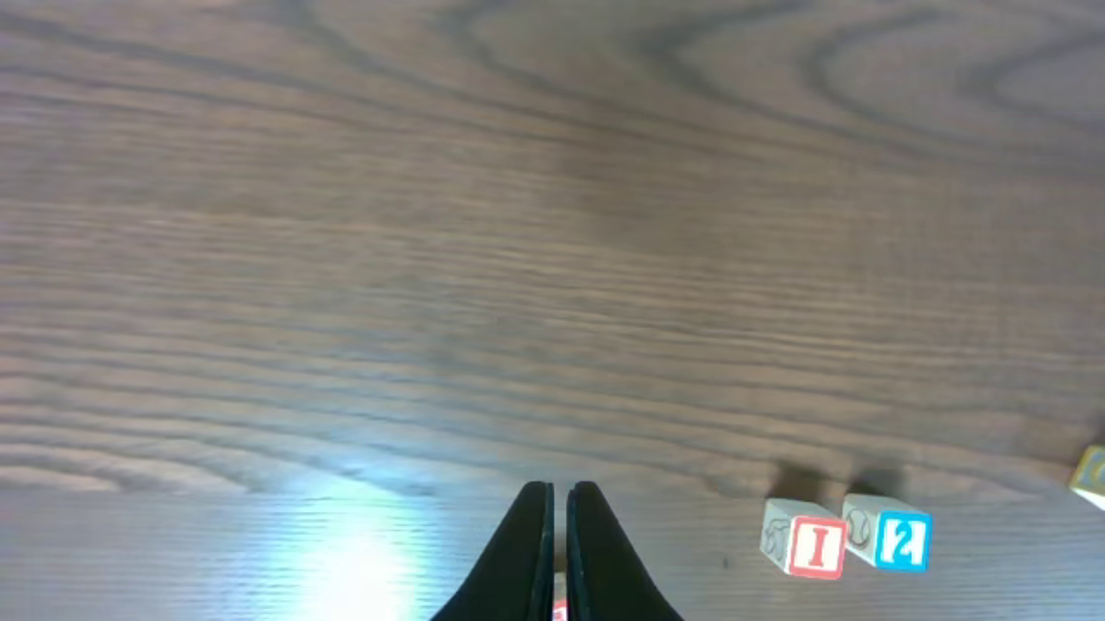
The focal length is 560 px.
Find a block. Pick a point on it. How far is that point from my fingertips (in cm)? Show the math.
Where the fingertips would meet: at (551, 509), depth ~ 9.5 cm
Block: at (803, 537), depth ~ 28.2 cm
Ahead = object depth - fingertip depth = 28.2 - 9.5 = 18.7 cm
Right of the fingertips ~ 12.6 cm
Down from the fingertips ~ 8.1 cm
Straight-line distance = sqrt(ahead**2 + right**2 + down**2) = sqrt(18.7**2 + 12.6**2 + 8.1**2) = 24.0 cm
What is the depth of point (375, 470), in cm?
29.1
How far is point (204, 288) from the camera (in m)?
0.283
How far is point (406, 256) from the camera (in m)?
0.294
